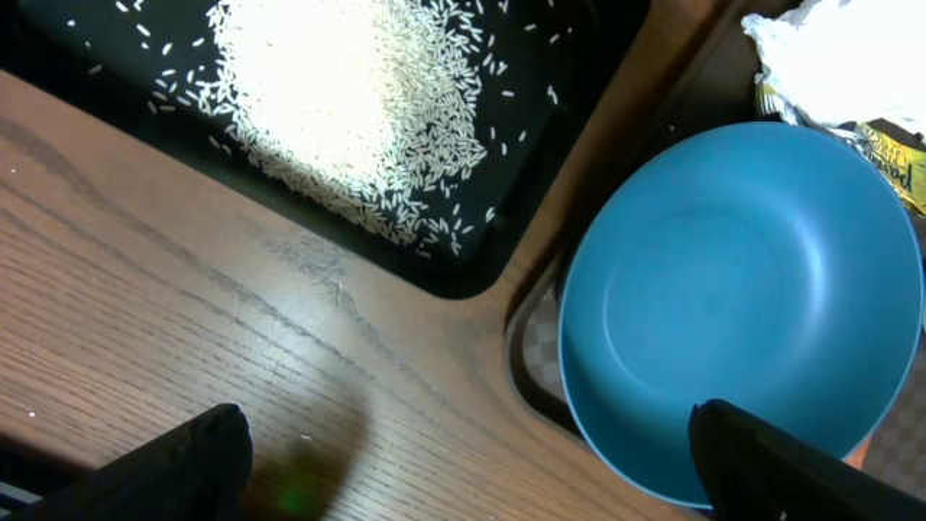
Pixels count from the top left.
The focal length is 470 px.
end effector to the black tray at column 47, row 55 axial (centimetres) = 17
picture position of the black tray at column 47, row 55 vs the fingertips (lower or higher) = higher
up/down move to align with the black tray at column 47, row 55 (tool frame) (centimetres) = up by 6
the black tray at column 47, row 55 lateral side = left
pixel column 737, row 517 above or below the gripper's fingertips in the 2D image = below
